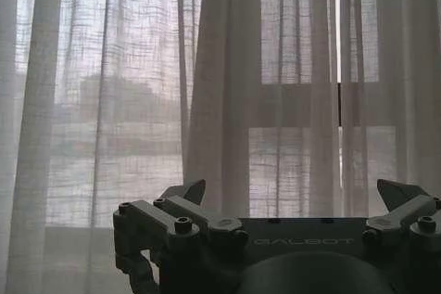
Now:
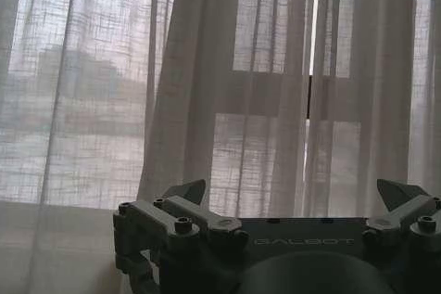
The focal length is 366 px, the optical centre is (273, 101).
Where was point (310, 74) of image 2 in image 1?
[339, 82]
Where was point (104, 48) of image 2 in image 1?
[138, 75]
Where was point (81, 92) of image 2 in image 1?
[119, 119]
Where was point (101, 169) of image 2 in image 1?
[144, 191]
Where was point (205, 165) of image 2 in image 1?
[242, 180]
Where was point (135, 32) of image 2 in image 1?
[166, 57]
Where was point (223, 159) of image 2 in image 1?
[260, 173]
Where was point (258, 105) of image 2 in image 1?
[289, 117]
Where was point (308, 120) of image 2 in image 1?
[340, 127]
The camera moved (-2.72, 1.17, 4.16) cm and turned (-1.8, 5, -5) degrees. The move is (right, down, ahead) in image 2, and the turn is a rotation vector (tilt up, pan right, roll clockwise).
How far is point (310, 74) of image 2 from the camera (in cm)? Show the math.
In image 1: (339, 82)
Lens distortion: small
Corrected for the turn = (339, 82) rotated by (1.8, -5, 5) degrees = (308, 75)
Shift in x = 308 - 310 = -2 px, too small to triangulate
Depth by eye: about 557.1 cm
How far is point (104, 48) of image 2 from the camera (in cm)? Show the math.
In image 1: (138, 75)
Lens distortion: small
Corrected for the turn = (138, 75) rotated by (1.8, -5, 5) degrees = (103, 49)
Shift in x = 103 - 104 = -1 px, too small to triangulate
Depth by eye: about 623.0 cm
